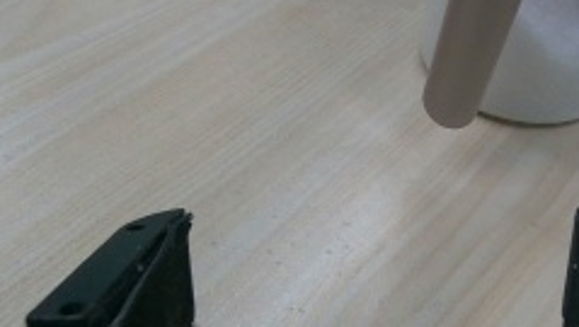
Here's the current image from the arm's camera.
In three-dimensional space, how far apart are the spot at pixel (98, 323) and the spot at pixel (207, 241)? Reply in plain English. The Euclidean distance from the spot at pixel (98, 323) to the spot at pixel (207, 241) measures 0.093 m.
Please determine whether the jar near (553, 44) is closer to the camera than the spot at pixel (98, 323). No
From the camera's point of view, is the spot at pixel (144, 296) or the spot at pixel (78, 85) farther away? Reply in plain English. When the spot at pixel (78, 85) and the spot at pixel (144, 296) are compared by camera distance, the farther is the spot at pixel (78, 85).
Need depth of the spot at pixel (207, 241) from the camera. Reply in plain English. In this image, the depth of the spot at pixel (207, 241) is roughly 0.159 m.
